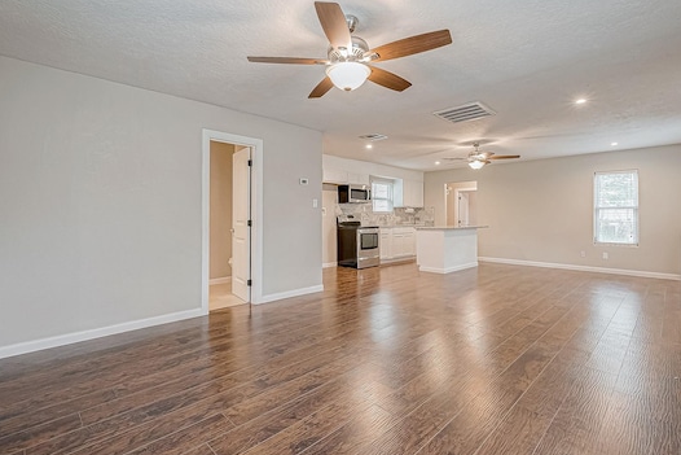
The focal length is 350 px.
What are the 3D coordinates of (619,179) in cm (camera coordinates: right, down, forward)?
(550, -97, 703)

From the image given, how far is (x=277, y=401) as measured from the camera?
2203mm

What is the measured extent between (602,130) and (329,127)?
13.4 ft

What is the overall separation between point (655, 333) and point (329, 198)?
5.80 m

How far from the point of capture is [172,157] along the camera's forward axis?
3.69 m

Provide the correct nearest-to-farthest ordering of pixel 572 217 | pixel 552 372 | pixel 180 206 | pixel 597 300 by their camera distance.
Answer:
pixel 552 372, pixel 180 206, pixel 597 300, pixel 572 217

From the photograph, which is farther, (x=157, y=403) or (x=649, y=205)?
(x=649, y=205)

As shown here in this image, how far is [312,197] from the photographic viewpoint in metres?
5.11

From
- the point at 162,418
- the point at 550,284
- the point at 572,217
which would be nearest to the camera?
the point at 162,418

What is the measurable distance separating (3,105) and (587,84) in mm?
5262

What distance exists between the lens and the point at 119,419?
1993 millimetres

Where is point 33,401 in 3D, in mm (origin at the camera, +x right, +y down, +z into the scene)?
(-1936, 1084, 2177)

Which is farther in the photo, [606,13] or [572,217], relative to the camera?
[572,217]

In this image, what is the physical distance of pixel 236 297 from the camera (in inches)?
192

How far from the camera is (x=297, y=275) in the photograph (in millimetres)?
4992

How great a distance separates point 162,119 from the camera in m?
3.60

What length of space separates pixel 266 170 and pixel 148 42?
7.08 ft

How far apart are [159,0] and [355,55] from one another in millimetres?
1254

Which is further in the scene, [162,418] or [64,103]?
[64,103]

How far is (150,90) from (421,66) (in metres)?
2.72

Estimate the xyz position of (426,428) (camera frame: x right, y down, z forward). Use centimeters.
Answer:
(46, 107, 194)

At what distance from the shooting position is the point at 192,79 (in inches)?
127

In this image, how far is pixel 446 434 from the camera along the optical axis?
1894 millimetres
